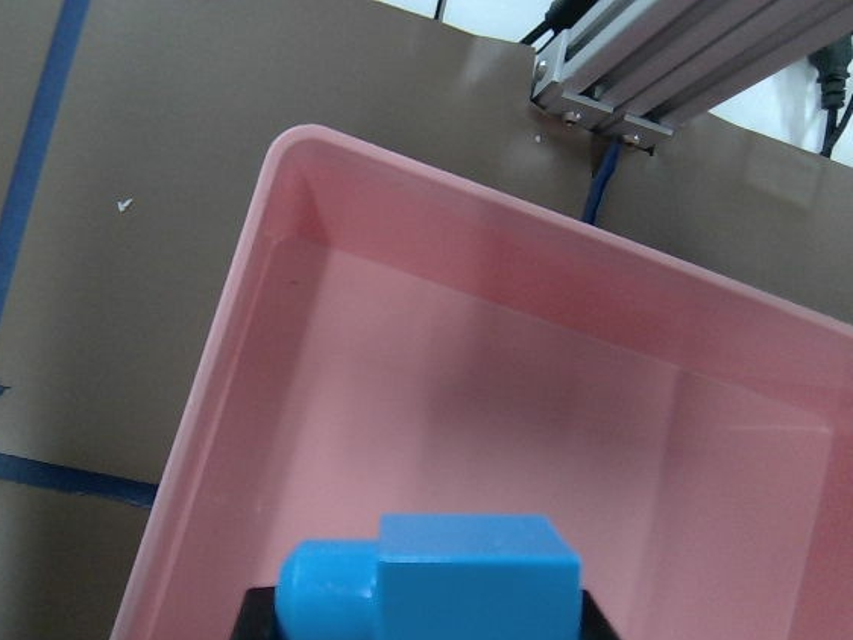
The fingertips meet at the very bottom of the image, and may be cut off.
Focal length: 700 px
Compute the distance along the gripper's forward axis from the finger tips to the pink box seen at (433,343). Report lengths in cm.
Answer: around 13.4 cm
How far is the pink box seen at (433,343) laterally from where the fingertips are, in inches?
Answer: right 0.5 in
